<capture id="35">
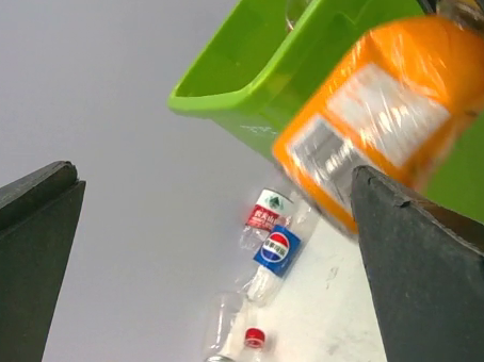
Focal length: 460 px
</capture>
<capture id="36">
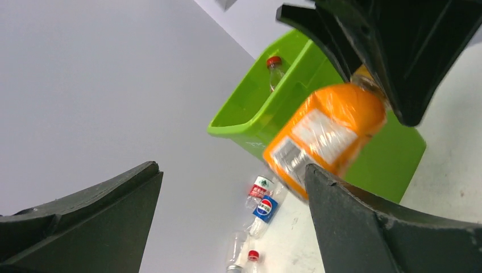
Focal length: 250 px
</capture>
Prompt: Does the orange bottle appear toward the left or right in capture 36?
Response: right

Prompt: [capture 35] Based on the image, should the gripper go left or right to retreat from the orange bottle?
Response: left

